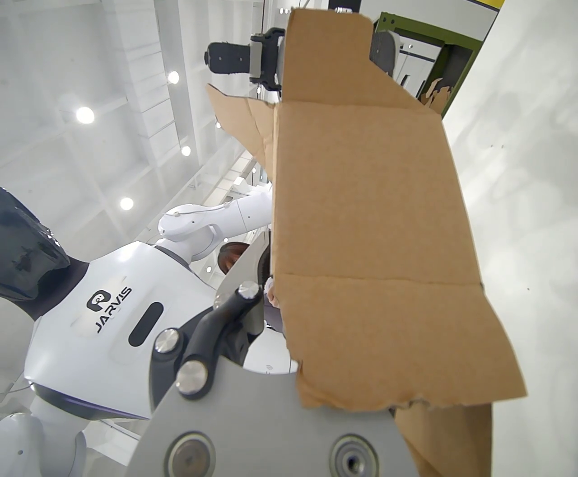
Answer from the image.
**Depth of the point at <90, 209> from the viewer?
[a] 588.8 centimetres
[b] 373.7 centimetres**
[b] 373.7 centimetres

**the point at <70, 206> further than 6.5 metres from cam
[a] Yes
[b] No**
[b] No

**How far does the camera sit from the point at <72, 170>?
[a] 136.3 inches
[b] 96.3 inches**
[a] 136.3 inches

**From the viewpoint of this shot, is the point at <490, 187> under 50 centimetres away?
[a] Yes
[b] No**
[a] Yes

